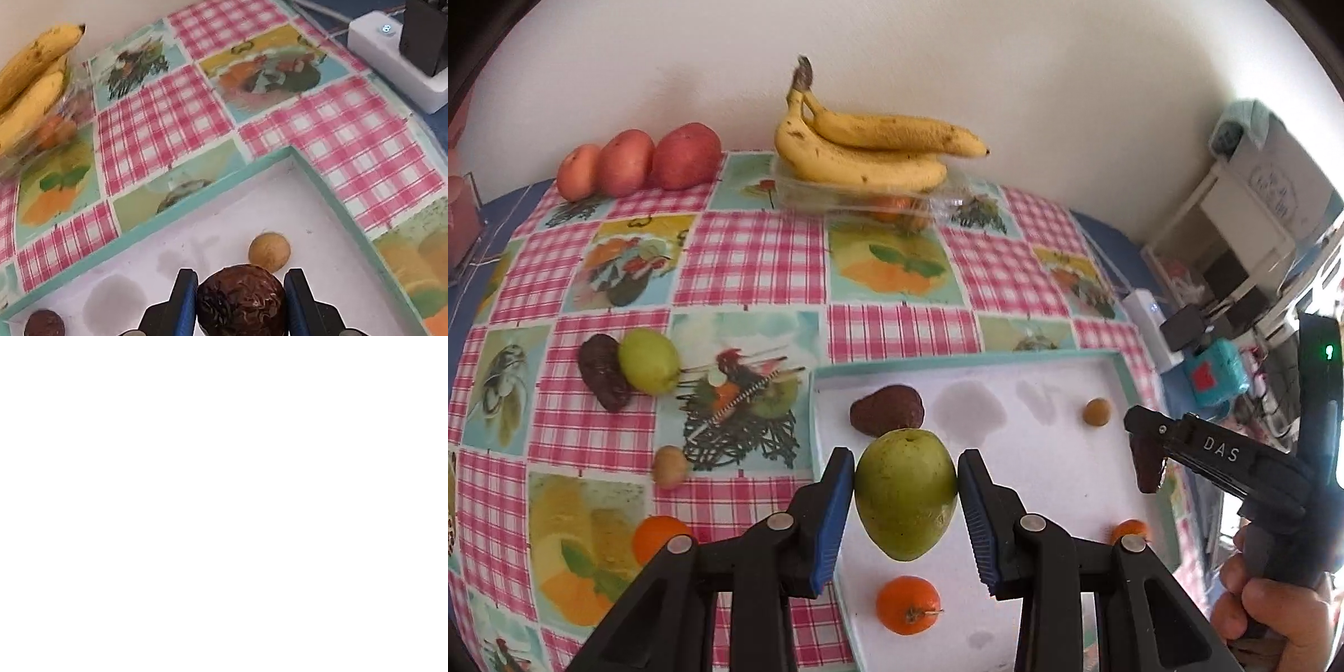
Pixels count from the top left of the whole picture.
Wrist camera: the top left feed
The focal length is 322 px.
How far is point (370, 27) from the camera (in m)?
0.252
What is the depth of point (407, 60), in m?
0.227
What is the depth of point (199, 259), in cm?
21.9
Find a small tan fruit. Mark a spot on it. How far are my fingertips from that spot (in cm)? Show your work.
Where the fingertips would meet: pixel (240, 283), depth ~ 12.9 cm
Small tan fruit: pixel (269, 251), depth ~ 18.9 cm
Forward = object depth - fingertip depth = 18.9 - 12.9 = 6.0 cm
Right of the fingertips ~ 1.8 cm
Down from the fingertips ~ -0.3 cm
Distance = sqrt(forward**2 + right**2 + down**2) = sqrt(6.0**2 + 1.8**2 + (-0.3)**2) = 6.3 cm
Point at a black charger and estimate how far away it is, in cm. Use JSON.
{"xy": [422, 52], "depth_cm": 20.3}
